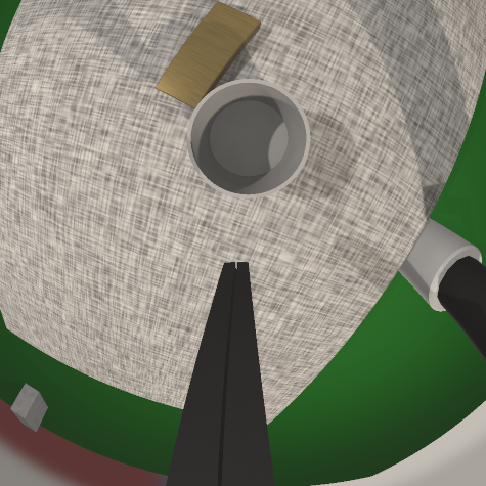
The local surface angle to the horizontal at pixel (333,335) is 0°.
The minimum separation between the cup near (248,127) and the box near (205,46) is 0.012 meters.
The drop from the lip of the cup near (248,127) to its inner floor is 0.058 meters.
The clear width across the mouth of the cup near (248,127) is 0.059 meters.
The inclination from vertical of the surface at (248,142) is 90°.
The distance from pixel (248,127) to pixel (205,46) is 0.070 meters.
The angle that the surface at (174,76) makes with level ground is 0°.
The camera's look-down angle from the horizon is 66°.
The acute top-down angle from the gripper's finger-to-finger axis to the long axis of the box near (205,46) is 55°.
